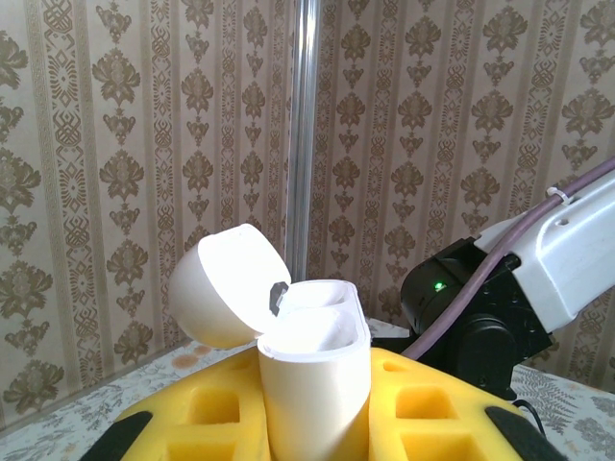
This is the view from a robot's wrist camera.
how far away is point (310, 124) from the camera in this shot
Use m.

0.86 m

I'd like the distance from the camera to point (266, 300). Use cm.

8 cm

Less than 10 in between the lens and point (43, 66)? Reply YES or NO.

NO

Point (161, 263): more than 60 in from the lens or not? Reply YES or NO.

NO

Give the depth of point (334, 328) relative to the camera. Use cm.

8 cm

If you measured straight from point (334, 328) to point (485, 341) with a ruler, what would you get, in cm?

16 cm

